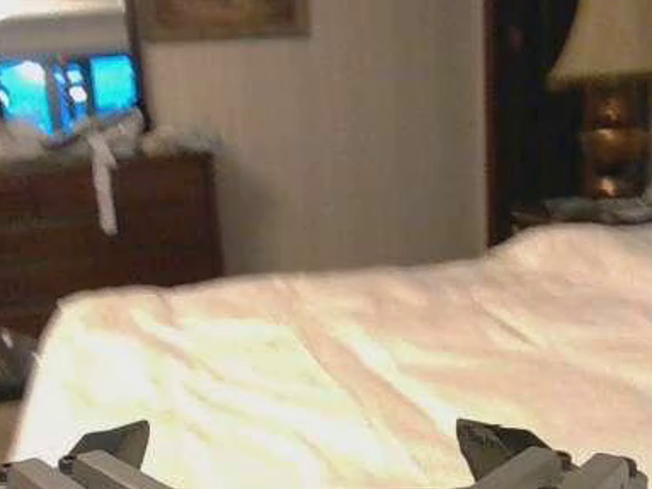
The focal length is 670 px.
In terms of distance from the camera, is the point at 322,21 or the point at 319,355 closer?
the point at 319,355

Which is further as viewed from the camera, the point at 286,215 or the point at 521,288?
the point at 286,215

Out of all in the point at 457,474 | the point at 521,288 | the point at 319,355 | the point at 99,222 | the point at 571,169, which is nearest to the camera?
the point at 457,474

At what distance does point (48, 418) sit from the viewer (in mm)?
874

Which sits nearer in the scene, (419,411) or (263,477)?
(263,477)

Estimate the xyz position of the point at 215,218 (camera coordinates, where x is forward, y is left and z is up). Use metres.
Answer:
(2.977, 0.496, 0.113)

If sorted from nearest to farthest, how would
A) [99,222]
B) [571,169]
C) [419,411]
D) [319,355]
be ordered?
[419,411]
[319,355]
[99,222]
[571,169]

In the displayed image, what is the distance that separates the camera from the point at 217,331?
3.987ft

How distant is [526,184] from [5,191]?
2592 millimetres

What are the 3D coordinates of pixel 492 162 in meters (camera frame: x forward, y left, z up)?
(3.751, -0.897, 0.439)

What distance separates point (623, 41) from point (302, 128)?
164.4 cm

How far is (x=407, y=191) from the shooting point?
12.498ft

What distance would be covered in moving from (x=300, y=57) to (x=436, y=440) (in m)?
3.002

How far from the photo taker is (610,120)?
8.286 feet

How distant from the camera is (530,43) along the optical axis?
11.968ft

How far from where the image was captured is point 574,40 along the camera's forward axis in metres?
2.500

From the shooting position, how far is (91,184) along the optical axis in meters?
2.780

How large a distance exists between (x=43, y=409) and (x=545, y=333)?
797 millimetres

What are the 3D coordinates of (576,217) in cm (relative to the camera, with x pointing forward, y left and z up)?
(229.8, -82.3, 8.7)

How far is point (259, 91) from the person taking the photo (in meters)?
3.467

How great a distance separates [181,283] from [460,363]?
2.142 metres

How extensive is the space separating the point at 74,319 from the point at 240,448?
68.1 cm

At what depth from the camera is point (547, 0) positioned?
3.510 meters
